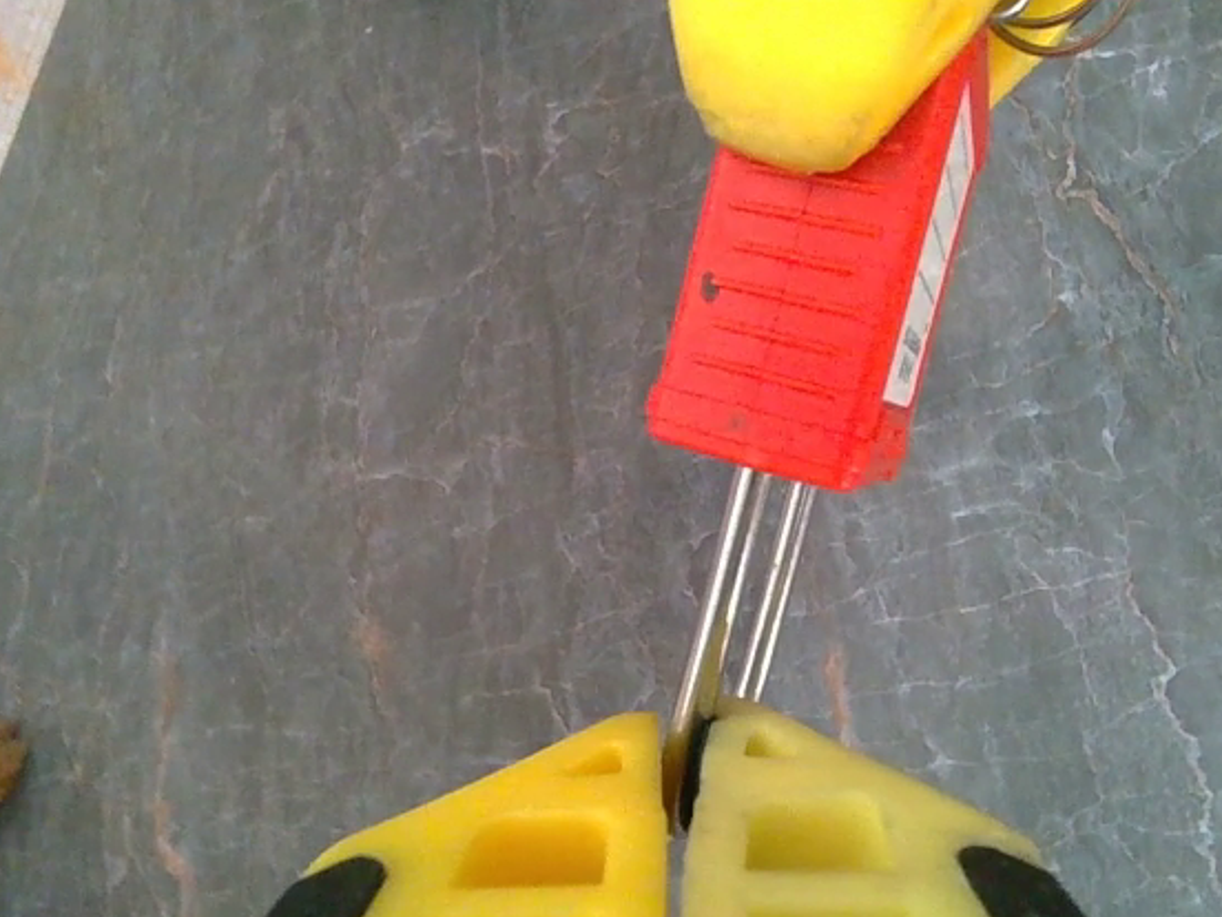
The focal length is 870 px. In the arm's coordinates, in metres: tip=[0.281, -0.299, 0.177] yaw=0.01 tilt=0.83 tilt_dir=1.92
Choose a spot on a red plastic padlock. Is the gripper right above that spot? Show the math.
Red plastic padlock: pixel (826, 328)
Spot straight below the gripper: (905, 727)
Error right in the image ≈ 0.022 m (as if seen from straight overhead; perspective puts the point's pixel left of the landing spot)
Error up in the image ≈ 0.035 m
Image right, in the arm's axes = (cos(yaw), sin(yaw)) = (cos(0.01), sin(0.01)) = (1.000, 0.010)
Image up, in the arm's axes = (-sin(yaw), cos(yaw)) = (-0.010, 1.000)
Move = error right × image right + error up × image up = 0.022 × (1.000, 0.010) + 0.035 × (-0.010, 1.000) = (0.022, 0.035) m
Goal = tip + move = (0.281, -0.299) + (0.022, 0.035) = (0.303, -0.264) m
Length of the move = √(0.022² + 0.035²) = 0.041 m
Lined up (within 0.02 m)? 0.041 ≥ 0.02, so no
